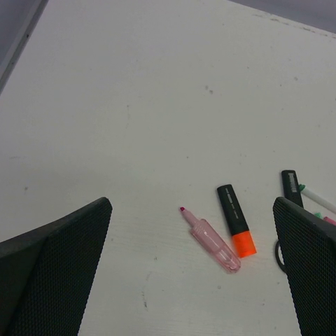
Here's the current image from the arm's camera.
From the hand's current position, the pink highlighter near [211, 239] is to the right.
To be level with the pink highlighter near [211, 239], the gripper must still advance 10 centimeters.
